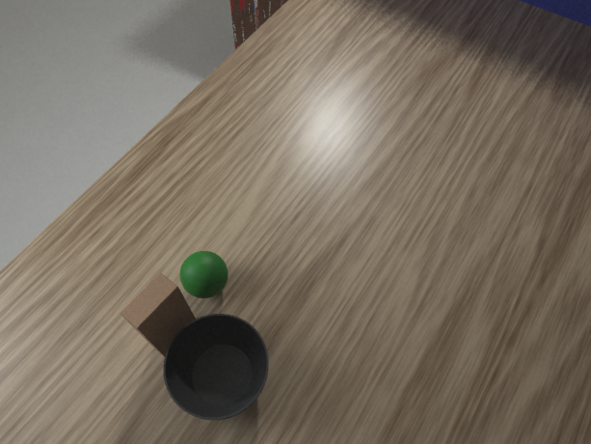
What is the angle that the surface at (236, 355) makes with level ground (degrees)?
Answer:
1
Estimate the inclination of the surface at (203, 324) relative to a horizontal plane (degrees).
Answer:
80
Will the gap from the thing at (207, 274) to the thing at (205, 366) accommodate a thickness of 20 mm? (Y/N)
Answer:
Y
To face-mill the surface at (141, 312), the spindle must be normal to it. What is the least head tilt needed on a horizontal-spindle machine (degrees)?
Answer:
90
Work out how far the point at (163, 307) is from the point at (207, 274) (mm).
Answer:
108
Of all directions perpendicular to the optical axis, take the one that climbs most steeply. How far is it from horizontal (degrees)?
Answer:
31
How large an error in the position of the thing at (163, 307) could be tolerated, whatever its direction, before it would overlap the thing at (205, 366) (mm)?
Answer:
7
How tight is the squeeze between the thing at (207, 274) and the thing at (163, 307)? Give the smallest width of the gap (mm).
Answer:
22
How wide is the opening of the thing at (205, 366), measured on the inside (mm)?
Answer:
121
